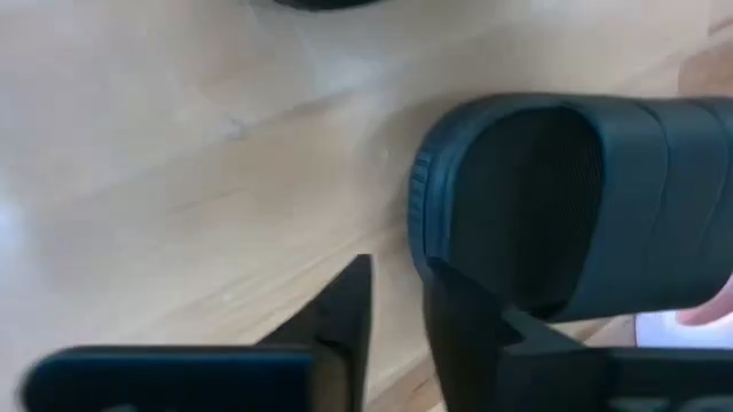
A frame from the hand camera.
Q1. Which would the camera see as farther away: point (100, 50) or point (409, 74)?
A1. Point (409, 74)

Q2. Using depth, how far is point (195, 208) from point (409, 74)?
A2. 8.4 cm

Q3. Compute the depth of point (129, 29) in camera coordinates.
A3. 9.2 cm

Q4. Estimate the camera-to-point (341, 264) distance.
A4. 14.6 cm

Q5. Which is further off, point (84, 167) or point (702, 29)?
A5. Point (702, 29)

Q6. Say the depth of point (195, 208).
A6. 11.4 cm

